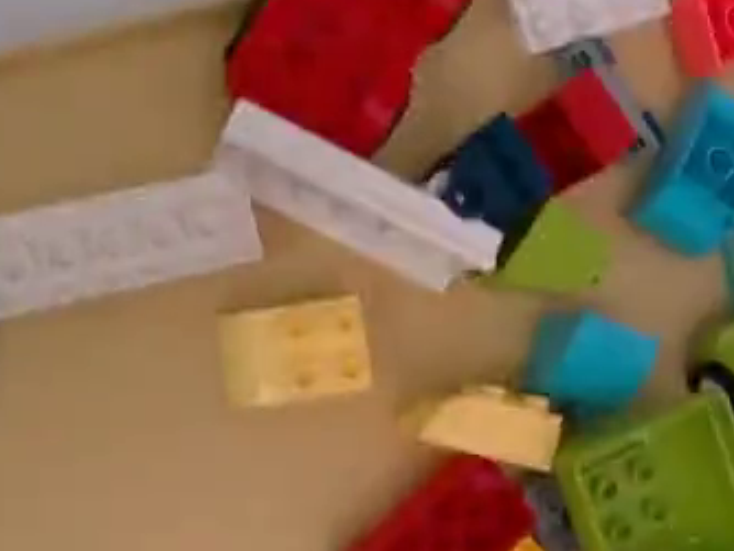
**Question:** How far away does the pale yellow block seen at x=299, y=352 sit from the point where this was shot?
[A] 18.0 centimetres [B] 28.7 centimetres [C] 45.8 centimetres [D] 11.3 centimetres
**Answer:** B

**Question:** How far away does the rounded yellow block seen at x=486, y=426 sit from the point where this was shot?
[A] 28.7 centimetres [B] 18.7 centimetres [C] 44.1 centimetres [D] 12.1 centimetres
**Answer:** A

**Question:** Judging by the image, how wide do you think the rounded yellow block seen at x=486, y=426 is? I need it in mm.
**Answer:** 23 millimetres

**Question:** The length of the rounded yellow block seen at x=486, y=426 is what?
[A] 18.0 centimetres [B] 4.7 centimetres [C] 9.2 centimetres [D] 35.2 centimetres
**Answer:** B

